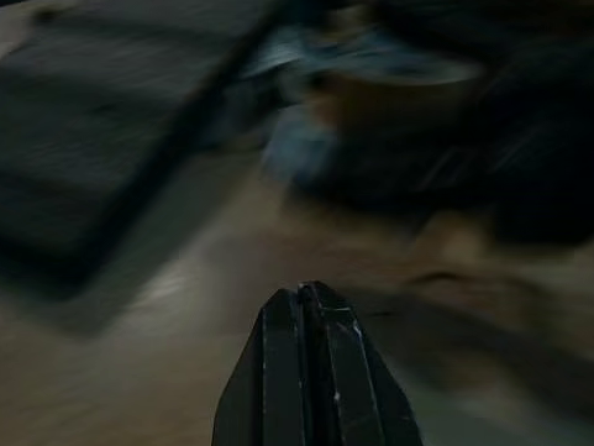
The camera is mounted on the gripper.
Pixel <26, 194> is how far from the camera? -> The depth at pixel <26, 194> is 8.6 in.
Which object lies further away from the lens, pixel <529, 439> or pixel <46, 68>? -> Of pixel <529, 439> and pixel <46, 68>, the more distant from the viewpoint is pixel <46, 68>.
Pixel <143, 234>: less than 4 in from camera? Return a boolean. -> False
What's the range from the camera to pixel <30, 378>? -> Measured from the camera, pixel <30, 378> is 7.0 in away.
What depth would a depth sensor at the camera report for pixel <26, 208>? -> Pixel <26, 208> sits 8.3 in from the camera.
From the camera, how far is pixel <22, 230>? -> The depth at pixel <22, 230> is 8.0 in.
